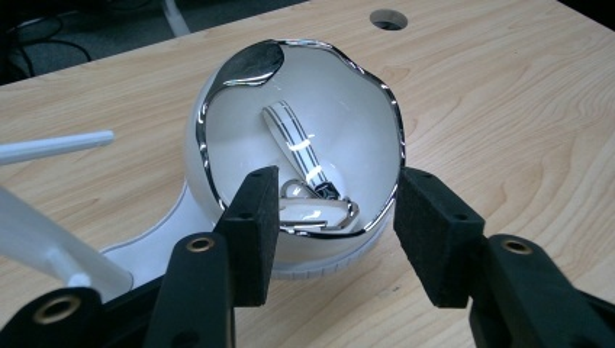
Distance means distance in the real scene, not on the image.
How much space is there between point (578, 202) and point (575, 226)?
0.087 ft

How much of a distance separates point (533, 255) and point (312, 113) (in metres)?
0.188

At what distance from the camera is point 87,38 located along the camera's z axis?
4.542ft

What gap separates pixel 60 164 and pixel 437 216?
305mm

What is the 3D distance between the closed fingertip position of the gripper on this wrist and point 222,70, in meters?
0.094

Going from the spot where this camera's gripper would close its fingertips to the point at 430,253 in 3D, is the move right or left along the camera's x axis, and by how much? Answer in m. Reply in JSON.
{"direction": "right", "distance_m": 0.022}

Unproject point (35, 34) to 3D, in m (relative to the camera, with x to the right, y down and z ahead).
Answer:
(-1.207, -0.623, 1.388)

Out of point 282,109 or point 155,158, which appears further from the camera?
point 155,158

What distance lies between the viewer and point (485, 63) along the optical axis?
1.190ft

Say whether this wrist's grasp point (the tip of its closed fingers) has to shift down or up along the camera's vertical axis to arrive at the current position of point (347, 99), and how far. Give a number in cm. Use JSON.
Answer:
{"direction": "up", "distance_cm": 6.0}

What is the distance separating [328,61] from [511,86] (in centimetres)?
25.0

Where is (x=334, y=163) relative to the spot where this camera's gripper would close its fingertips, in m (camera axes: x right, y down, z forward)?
(0.011, -0.016, 0.133)

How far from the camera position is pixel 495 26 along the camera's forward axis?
1.329 feet

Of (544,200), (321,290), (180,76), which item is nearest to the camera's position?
(321,290)

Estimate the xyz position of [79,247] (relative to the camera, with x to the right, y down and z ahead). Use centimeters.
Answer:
(-11.1, 3.5, 15.2)

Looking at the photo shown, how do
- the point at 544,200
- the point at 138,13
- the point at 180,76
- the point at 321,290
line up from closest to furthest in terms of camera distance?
the point at 321,290 → the point at 544,200 → the point at 180,76 → the point at 138,13

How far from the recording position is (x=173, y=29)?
1383mm

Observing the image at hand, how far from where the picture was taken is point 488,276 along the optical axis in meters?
0.066

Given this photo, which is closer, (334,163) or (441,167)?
(334,163)

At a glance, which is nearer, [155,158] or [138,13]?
[155,158]

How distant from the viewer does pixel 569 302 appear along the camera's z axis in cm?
5.2

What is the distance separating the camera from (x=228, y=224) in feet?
0.241

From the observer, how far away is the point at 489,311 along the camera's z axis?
0.216ft

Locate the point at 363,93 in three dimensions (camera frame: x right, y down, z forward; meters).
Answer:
(0.037, -0.054, 0.211)

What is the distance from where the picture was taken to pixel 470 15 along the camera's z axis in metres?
0.418

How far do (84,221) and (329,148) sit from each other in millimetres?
194
